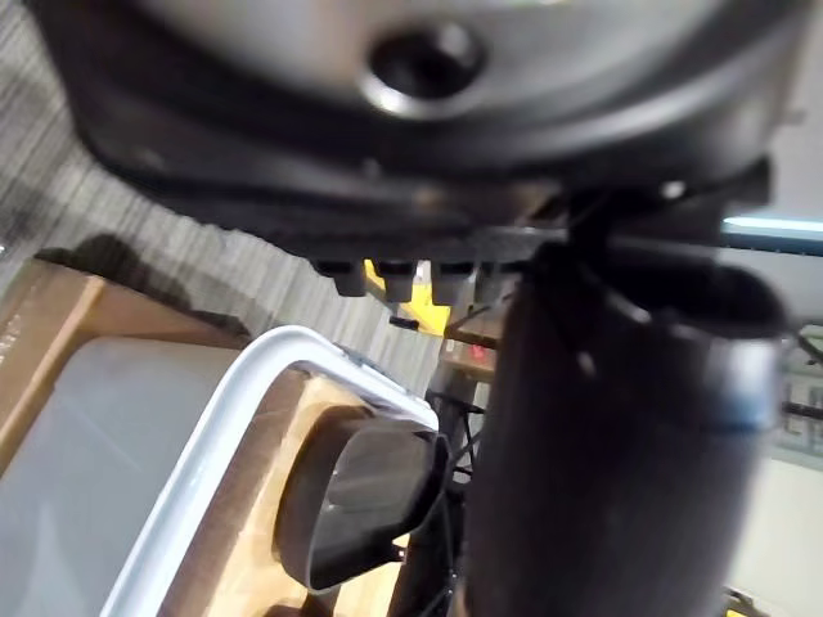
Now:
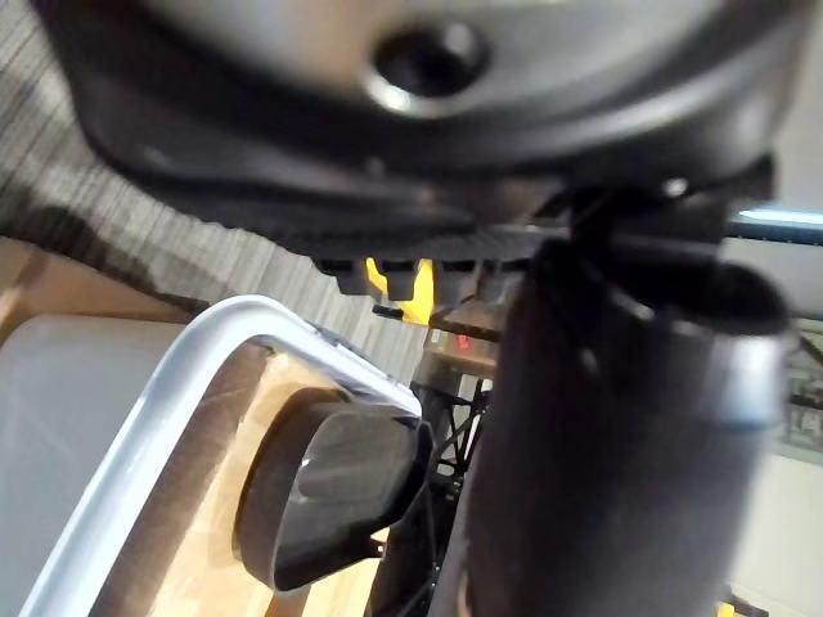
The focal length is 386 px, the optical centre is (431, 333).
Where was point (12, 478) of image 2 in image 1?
[82, 487]
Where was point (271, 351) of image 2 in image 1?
[308, 375]
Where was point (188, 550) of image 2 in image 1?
[240, 550]
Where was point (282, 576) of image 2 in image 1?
[316, 576]
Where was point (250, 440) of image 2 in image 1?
[289, 453]
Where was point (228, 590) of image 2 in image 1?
[270, 587]
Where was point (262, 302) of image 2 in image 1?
[301, 331]
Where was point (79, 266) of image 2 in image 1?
[126, 291]
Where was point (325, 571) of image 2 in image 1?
[353, 573]
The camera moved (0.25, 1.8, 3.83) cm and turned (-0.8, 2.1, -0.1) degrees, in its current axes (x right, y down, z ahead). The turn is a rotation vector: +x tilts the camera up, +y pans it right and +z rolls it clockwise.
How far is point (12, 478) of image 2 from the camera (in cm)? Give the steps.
Match in image 1: (82, 487)
Lens distortion: too large to triangulate
Depth ~ 28.8 cm
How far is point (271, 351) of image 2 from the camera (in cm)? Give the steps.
Match in image 1: (308, 375)
Lens distortion: small
Corrected for the turn = (308, 375) rotated by (0.8, -2.1, 0.1) degrees = (292, 370)
Shift in x = 292 - 271 = 21 px
Pixels from centre = 292 - 431 = -139 px
Depth = (focal length * move right - pixels from centre * move ahead) / shift = (386 * 0.25 - (-139) * 3.83) / 21 = (96.5 - (-532.37)) / 21 = 628.87 / 21 = 29.9 cm
